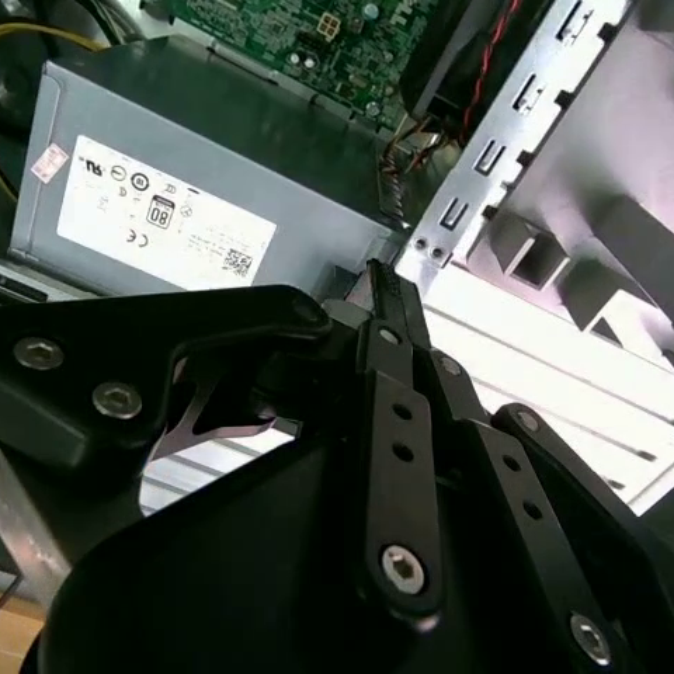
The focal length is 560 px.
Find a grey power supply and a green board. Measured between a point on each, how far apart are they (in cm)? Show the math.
Grey power supply: at (180, 172), depth ≈ 20.4 cm
Green board: at (348, 52), depth ≈ 30.8 cm
Offset in the image plane ≈ 11.6 cm
Depth offset = 30.8 − 20.4 = 10.4 cm
Straight-line distance = √(offset in the image plane² + depth offset²) = √(11.6² + 10.4²) = 15.6 cm
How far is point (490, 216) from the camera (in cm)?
36.9
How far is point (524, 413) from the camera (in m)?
0.125
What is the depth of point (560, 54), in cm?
16.5
